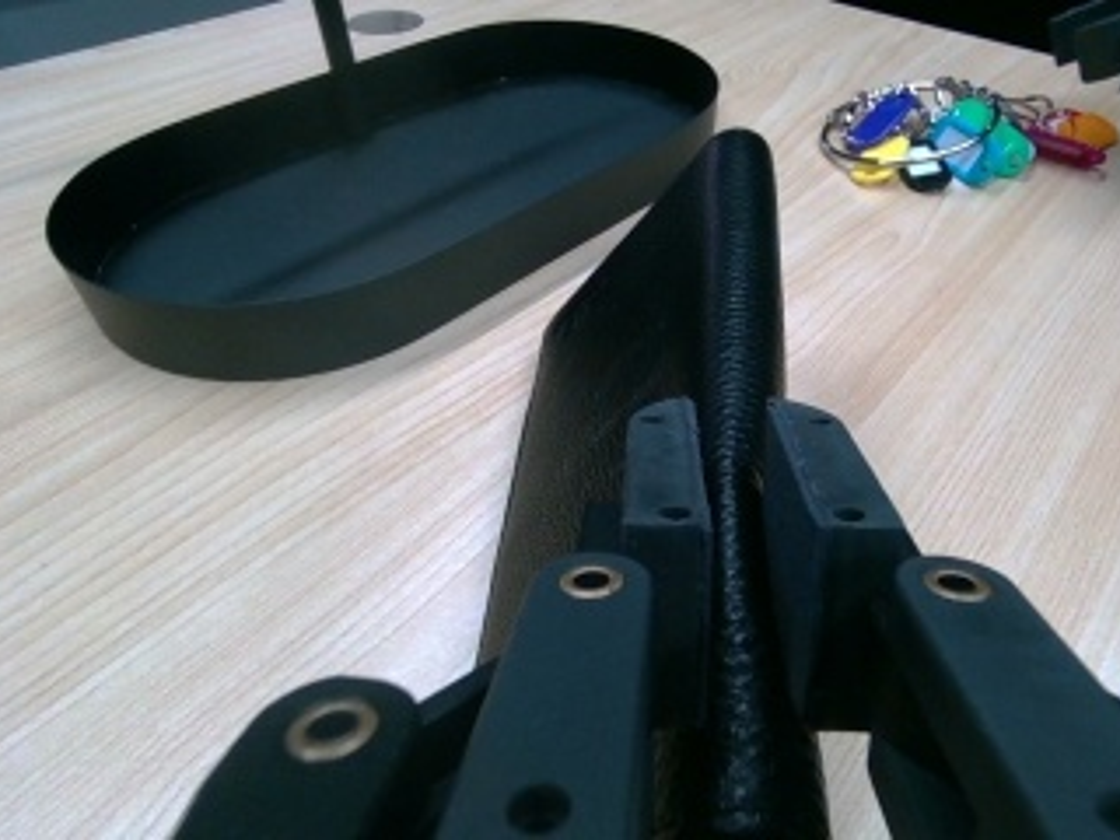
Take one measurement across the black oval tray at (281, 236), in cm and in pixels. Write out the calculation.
Actual size ~ 28.4 cm
Edges: (92, 308), (715, 75)
Apparent size = sqrt((715 - 92)**2 + (308 - 75)**2) = 665 px
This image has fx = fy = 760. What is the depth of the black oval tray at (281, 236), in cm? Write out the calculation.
Distance from the camera = focal length * actual size / apparent size = 760 * 28.4 / 665 = 32.5 cm
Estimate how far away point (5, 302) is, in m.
0.272
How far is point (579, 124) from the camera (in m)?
0.392
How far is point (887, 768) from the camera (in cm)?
7.4
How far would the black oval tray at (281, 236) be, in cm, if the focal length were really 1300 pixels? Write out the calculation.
Distance from the camera = focal length * actual size / apparent size = 1300 * 28.4 / 665 = 55.5 cm
